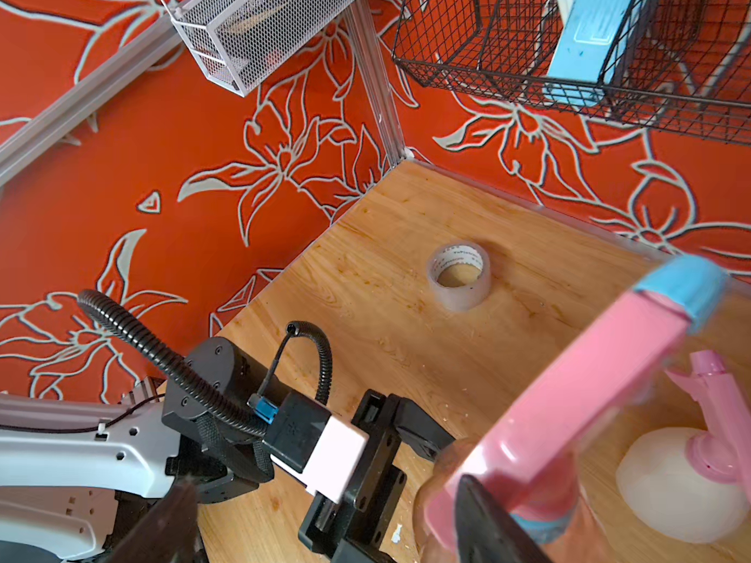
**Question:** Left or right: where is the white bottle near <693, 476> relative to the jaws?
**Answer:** right

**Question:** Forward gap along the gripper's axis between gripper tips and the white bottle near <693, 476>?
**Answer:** 124 millimetres

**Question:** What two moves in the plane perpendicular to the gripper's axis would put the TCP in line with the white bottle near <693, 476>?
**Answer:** right by 272 millimetres / down by 150 millimetres

